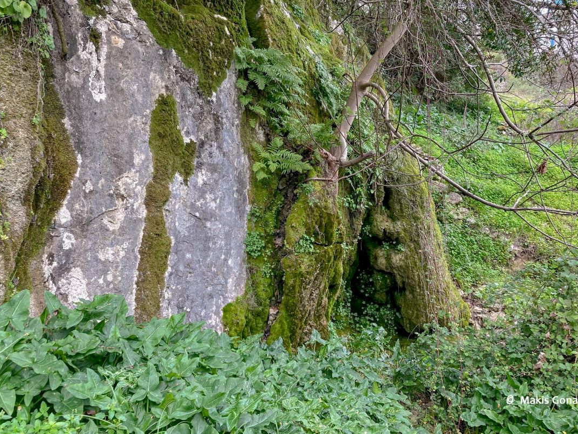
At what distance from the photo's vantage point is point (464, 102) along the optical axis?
40.0ft

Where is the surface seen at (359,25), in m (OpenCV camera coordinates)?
(1.41, -3.85, 6.73)

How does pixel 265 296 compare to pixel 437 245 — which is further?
pixel 437 245

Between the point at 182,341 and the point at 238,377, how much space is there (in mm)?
475

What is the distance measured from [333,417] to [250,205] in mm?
2817

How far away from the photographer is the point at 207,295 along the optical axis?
402cm

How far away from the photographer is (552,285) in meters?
3.45

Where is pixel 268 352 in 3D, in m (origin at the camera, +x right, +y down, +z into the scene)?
(-0.22, 1.45, 3.56)

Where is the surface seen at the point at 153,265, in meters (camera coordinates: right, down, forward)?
(-1.46, 0.52, 3.57)

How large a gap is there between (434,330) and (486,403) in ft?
4.09

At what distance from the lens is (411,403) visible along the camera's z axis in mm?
3893

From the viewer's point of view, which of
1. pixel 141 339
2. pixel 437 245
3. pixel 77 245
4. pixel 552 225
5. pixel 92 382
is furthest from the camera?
pixel 437 245

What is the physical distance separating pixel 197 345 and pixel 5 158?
6.76 ft

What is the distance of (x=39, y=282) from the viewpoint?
9.29 feet

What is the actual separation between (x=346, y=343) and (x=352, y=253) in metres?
1.96

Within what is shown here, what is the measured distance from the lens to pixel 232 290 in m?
4.29

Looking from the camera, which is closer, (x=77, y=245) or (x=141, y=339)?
(x=141, y=339)

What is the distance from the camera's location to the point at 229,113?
4.31 meters

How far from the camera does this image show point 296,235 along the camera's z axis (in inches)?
185

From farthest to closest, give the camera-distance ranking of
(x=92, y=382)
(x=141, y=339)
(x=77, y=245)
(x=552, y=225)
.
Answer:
(x=552, y=225), (x=77, y=245), (x=141, y=339), (x=92, y=382)

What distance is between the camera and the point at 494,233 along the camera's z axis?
1017 centimetres

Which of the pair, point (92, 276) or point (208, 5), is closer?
point (92, 276)

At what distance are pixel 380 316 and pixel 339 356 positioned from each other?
3829mm
